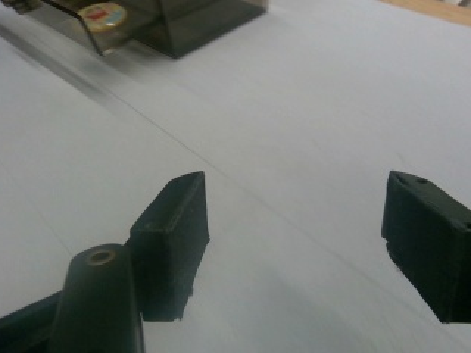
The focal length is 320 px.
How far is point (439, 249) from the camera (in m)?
0.07
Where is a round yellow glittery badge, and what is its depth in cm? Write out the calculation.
Pixel: (103, 15)
Edges: (83, 17), (124, 17)
Size in the image = 124 - 83 = 41 px
Actual size: about 2.8 cm
Distance from the camera = focal length * actual size / size in the image = 320 * 2.8 / 41 = 21.9 cm
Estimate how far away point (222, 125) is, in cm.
23.4
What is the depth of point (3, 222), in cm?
18.6
